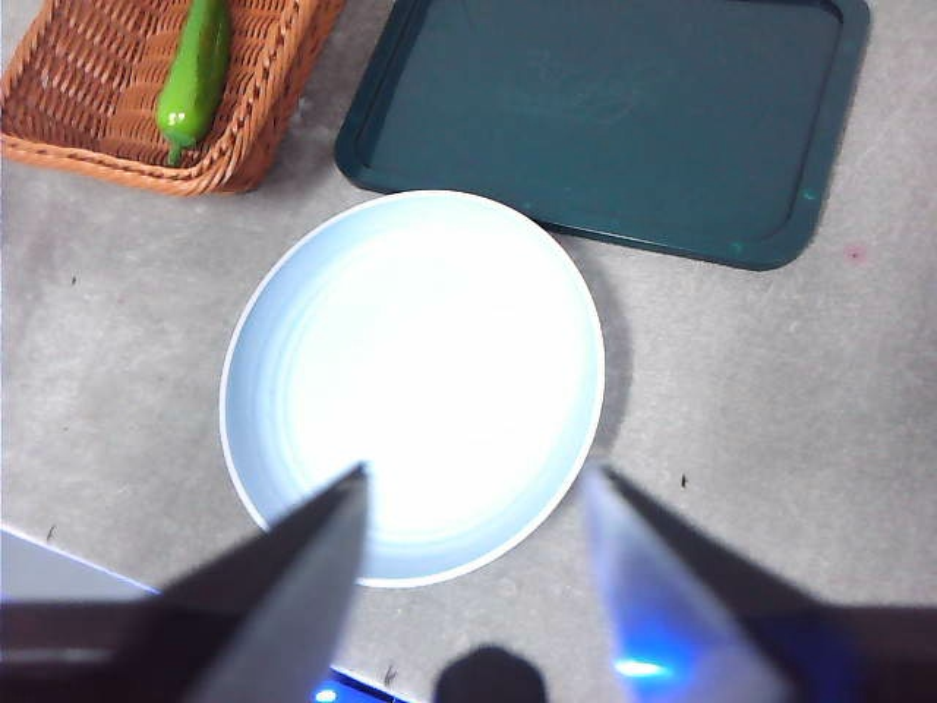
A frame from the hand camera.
Input: how far left or right do the fingers have to go to be in line with the plate seen at <420, 343>
(in inches)
Output: 1.2 in to the left
Input: What's the distance between the gripper's fingertips and the pepper seen at <193, 88>? (in inches)
Output: 14.2 in
Input: Estimate the sideways and vertical offset of the wicker basket seen at <90, 66> from the gripper's line of sight. (in inches)
Output: 10.0 in to the left; 3.5 in up
Input: how much sideways and how much vertical for the gripper to target the dark tray seen at <665, 125>
(in inches)
Output: 3.9 in to the right; 2.2 in up
Input: How far should I advance the hand so its fingertips are level with the wicker basket seen at <90, 66>? (in inches)
Output: 13.9 in
Input: The plate seen at <420, 343> — depth? (in inches)
Output: 13.9 in
